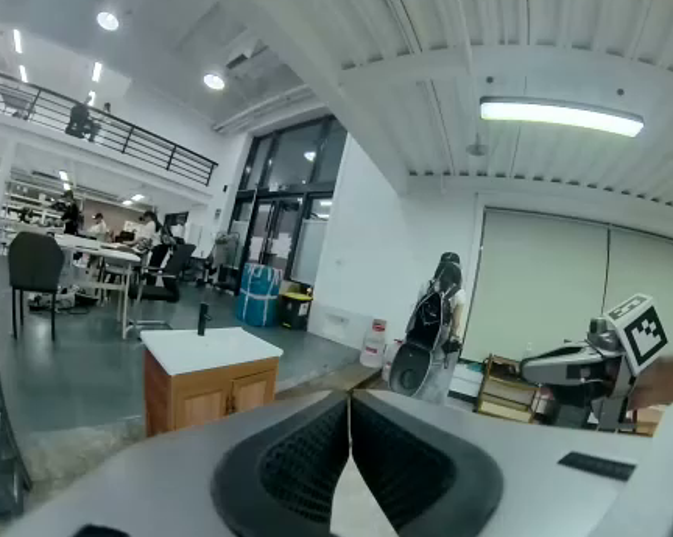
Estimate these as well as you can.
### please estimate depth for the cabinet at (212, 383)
Approximately 2.8 feet

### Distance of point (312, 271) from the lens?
Approximately 14.2 feet

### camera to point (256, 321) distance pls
Approximately 10.7 feet

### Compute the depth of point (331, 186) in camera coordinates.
Approximately 14.2 feet

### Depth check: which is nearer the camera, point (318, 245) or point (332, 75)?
Point (332, 75)

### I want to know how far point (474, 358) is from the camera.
Approximately 8.5 feet

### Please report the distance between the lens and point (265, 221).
Approximately 17.0 feet

